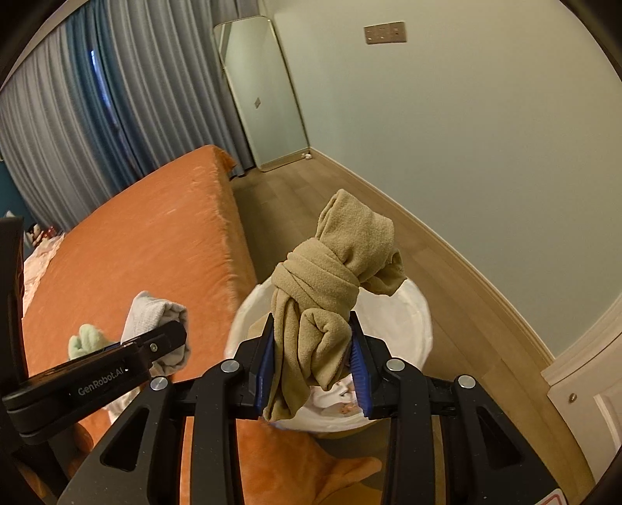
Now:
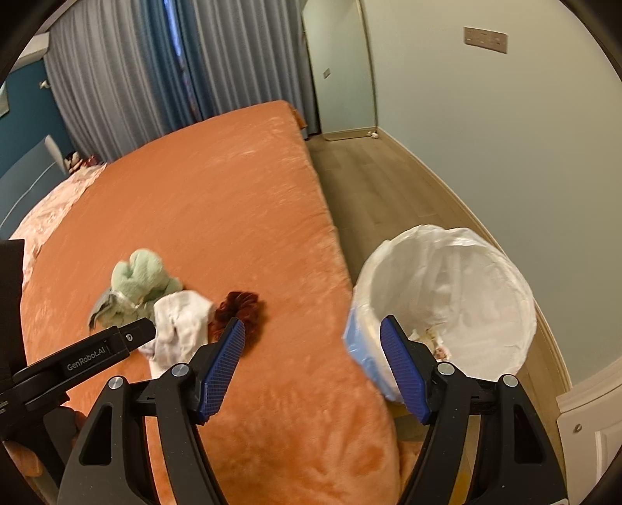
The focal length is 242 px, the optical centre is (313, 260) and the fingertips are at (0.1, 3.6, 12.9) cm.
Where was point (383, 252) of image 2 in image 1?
[254, 297]
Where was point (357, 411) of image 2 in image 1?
[244, 440]
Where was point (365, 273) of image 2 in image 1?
[237, 319]
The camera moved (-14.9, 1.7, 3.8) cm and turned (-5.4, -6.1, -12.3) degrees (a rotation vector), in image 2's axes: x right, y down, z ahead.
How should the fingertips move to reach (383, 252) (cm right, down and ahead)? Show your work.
Match in image 1: (254, 297)
Lens distortion: small
Corrected for the turn = (254, 297) rotated by (5.4, 6.1, 12.3) degrees = (277, 263)
Parallax in x = 277 - 383 = -106 px
Pixels from centre = 277 - 313 = -36 px
Depth = (focal length * move right - pixels from centre * move ahead) / parallax = (242 * (-14.9) - (-36) * 3.8) / (-106) = (-3605.8 - (-136.8)) / (-106) = -3469 / (-106) = 32.7 cm
Right of the camera: about 9.8 cm
Down from the camera: about -1.2 cm
Offset = (right, down, depth) - fingertips = (9.8, -1.2, 32.7) - (0.1, 3.6, 12.9) = (9.7, -4.8, 19.8) cm
Between the fingers? no
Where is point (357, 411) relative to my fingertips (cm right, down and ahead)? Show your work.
Match in image 1: (244, 440)
Lens distortion: too large to triangulate
Depth: about 22.0 cm
Right of the camera: about 4.8 cm
Down from the camera: about 16.2 cm
Offset = (right, down, depth) - fingertips = (4.8, 16.2, 22.0) - (0.1, 3.6, 12.9) = (4.7, 12.6, 9.1) cm
Between the fingers? no
